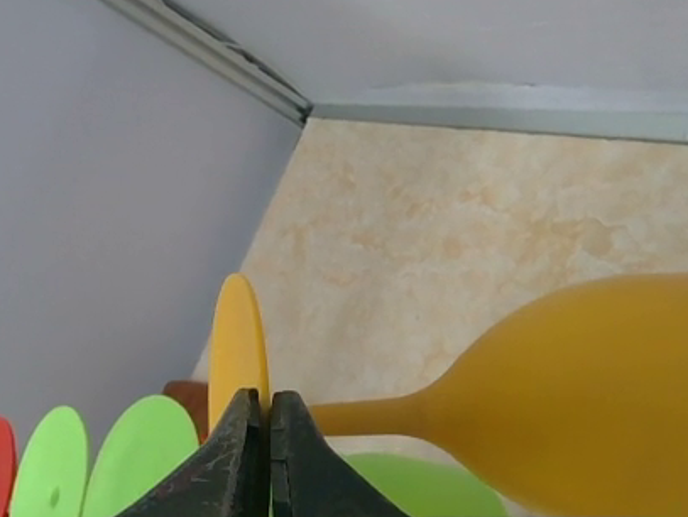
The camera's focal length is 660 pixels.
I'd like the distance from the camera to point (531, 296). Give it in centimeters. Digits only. 53.4
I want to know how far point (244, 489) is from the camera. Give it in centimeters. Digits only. 8.7
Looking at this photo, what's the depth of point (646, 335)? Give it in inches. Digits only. 6.8
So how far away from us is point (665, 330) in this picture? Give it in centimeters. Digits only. 17.2
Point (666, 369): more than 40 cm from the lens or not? No
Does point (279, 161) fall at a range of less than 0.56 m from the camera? No
